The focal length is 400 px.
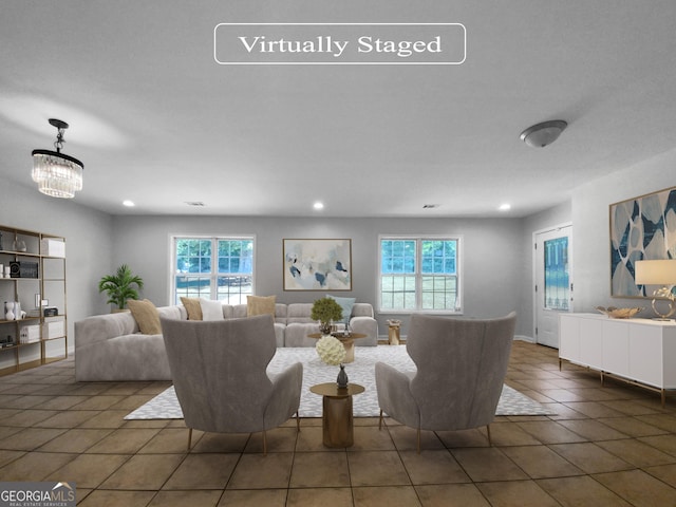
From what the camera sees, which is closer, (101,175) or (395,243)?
(101,175)

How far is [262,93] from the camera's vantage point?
2777 millimetres

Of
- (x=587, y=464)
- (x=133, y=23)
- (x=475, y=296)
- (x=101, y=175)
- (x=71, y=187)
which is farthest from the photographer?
(x=475, y=296)

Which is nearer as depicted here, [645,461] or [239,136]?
[645,461]

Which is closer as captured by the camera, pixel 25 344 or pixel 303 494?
pixel 303 494

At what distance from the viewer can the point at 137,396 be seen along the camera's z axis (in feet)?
12.9

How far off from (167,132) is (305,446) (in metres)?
2.83

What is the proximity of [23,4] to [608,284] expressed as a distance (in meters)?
5.89

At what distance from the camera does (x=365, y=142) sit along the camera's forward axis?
3762 mm

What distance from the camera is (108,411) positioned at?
11.4ft

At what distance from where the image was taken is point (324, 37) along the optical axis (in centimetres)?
218

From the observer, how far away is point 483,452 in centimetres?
263

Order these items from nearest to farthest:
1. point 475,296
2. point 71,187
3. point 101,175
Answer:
1. point 71,187
2. point 101,175
3. point 475,296

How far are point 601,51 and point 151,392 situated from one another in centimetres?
467

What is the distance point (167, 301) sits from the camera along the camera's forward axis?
779 centimetres

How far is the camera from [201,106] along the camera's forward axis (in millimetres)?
2973

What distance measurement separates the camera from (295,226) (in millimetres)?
8031

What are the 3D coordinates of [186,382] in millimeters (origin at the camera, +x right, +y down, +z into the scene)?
(-962, 821, 2508)

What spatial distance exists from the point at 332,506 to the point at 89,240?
6.81m

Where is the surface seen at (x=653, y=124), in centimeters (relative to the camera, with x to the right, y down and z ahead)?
(266, -109, 333)

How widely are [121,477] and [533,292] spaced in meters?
7.34

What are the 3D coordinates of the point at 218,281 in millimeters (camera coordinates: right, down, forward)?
(-2435, 568, 8023)

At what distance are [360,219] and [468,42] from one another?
5911mm
